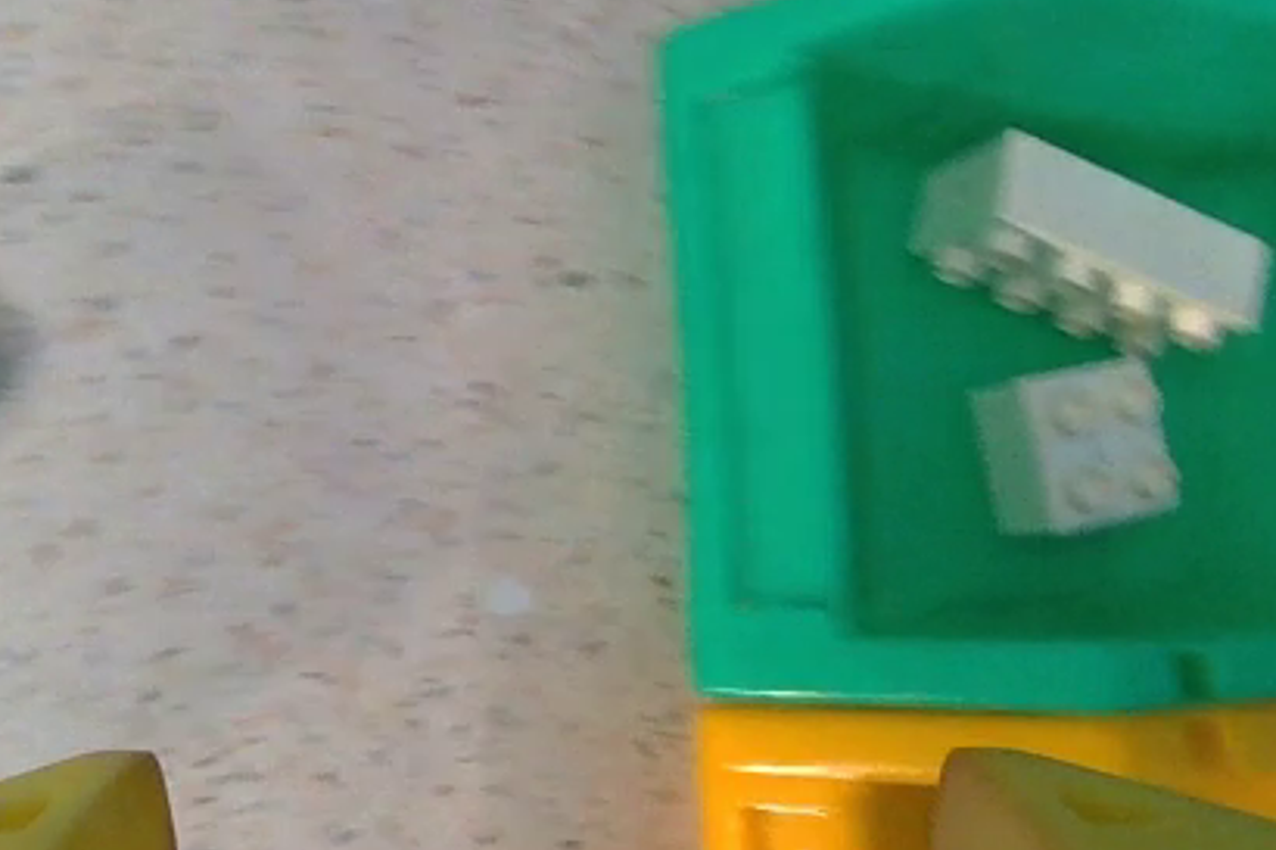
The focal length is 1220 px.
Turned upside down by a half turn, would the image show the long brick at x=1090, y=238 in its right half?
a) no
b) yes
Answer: a)
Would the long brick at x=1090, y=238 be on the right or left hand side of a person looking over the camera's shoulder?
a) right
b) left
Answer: a)
